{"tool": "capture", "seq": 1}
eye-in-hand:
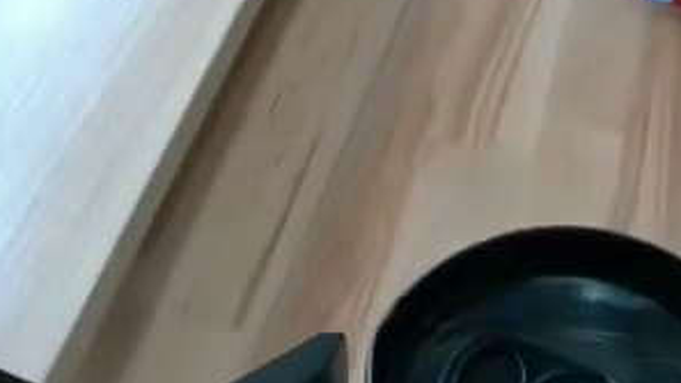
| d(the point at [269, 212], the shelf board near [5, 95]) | 0.102 m. |
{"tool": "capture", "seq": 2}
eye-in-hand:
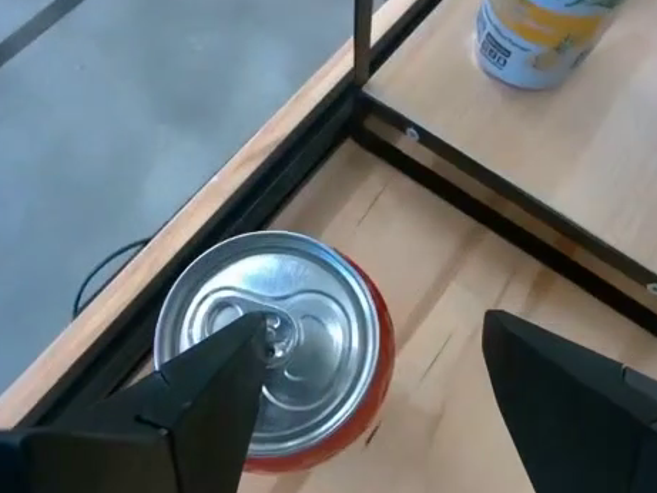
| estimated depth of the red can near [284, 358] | 0.110 m. |
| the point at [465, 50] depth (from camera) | 0.233 m. |
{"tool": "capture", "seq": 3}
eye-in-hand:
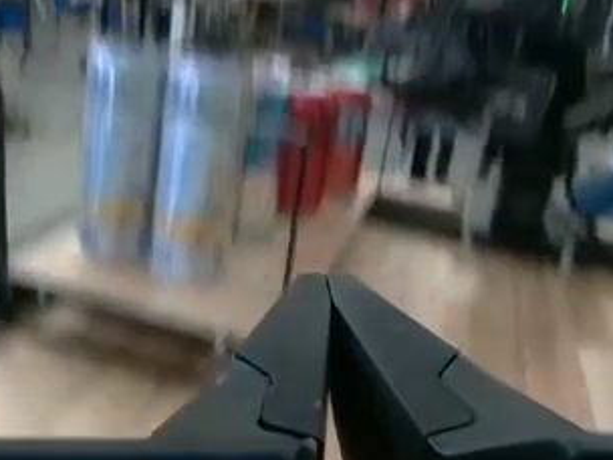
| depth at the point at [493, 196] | 0.777 m. |
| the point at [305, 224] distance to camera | 0.603 m. |
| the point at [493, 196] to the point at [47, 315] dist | 0.519 m. |
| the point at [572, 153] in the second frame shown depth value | 0.213 m. |
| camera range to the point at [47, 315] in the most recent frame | 0.472 m. |
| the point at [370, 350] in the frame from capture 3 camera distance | 0.079 m. |
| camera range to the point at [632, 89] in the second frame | 0.225 m. |
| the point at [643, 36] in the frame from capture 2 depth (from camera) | 0.236 m. |
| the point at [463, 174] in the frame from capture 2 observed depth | 0.234 m. |
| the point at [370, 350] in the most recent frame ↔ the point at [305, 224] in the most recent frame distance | 0.525 m. |
